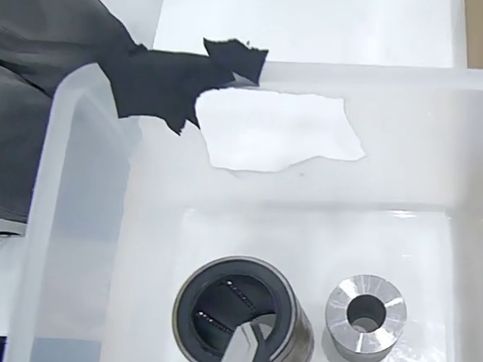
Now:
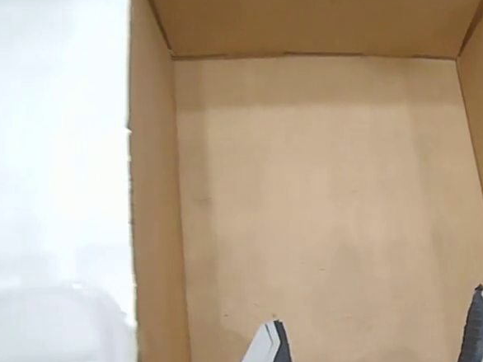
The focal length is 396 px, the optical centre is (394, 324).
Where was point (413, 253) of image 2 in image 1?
out of view
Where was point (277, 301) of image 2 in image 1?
out of view
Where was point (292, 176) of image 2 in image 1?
out of view
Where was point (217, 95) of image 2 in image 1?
out of view
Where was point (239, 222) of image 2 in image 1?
out of view
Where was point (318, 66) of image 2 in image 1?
out of view
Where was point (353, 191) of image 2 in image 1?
out of view
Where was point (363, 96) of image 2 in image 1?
out of view
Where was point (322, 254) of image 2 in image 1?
out of view
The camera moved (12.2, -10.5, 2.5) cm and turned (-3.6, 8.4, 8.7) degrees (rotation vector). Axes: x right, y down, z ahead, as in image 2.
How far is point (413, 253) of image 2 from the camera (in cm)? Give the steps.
Same point in image 1: out of view, so can't triangulate
Depth by eye ~ 26.0 cm
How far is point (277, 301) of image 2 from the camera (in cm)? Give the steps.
Same point in image 1: out of view, so can't triangulate
Depth by eye ~ 24.0 cm
